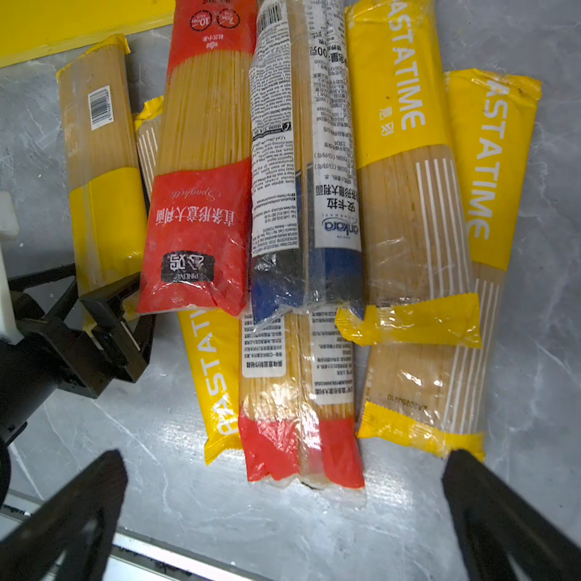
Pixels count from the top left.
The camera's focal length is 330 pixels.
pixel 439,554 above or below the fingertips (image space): below
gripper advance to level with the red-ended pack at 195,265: 15.1 centimeters
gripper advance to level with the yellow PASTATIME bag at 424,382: 10.6 centimeters
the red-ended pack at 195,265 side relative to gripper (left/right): left
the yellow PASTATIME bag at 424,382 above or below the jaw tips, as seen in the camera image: above
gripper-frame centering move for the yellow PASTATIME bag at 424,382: 9.7 centimeters to the right and 7.0 centimeters down
